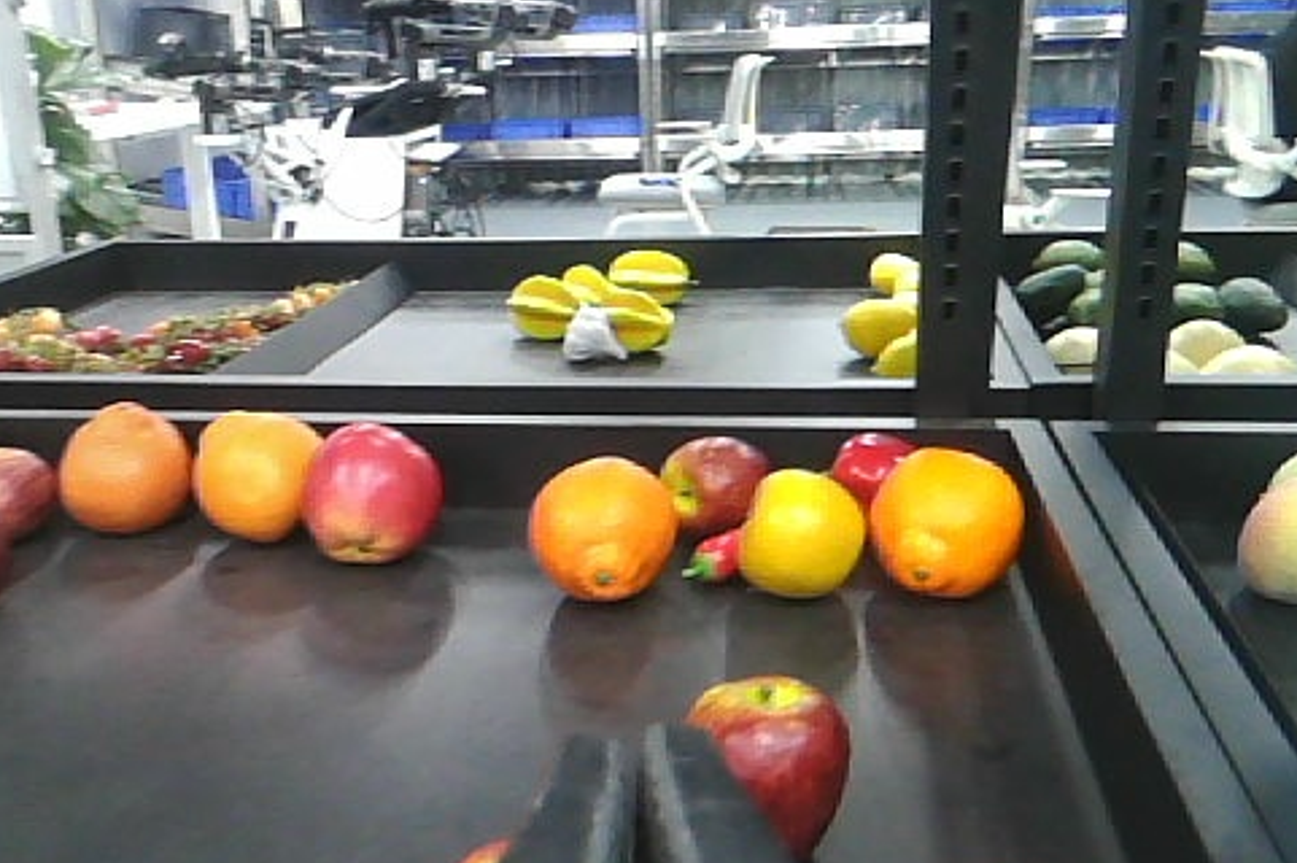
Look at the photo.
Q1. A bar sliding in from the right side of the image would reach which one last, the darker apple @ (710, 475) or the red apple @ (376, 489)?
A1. the red apple

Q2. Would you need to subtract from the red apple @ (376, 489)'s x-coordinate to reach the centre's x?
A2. no

